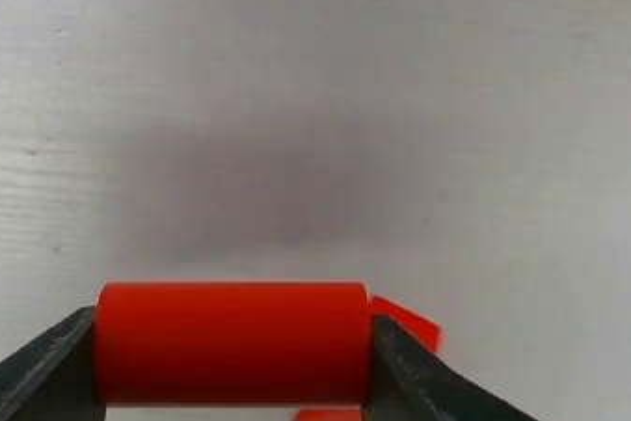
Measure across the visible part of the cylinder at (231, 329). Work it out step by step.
True size ≈ 2.3 cm
Endpoints: (231, 284), (231, 405)
Apparent size = 405 − 284 = 121 px
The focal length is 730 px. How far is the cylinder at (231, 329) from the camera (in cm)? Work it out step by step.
Depth = focal length × true size ÷ apparent size = 730 × 2.3 ÷ 121 = 13.9 cm
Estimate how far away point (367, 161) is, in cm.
19.2
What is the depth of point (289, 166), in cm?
19.1
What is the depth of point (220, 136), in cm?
18.6
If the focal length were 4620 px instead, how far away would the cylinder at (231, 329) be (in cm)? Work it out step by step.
Depth = focal length × true size ÷ apparent size = 4620 × 2.3 ÷ 121 = 87.8 cm
